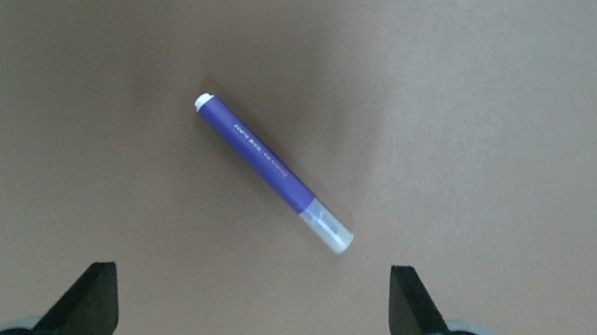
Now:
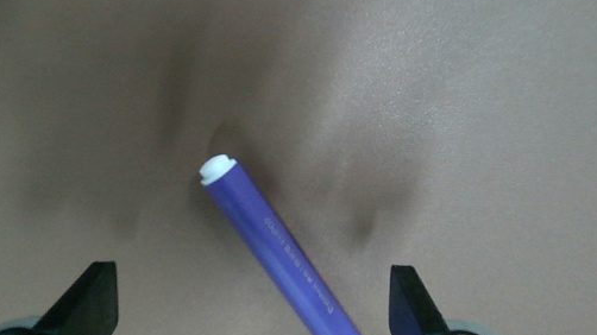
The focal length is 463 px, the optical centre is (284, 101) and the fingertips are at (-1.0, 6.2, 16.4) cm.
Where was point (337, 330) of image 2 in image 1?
[289, 185]
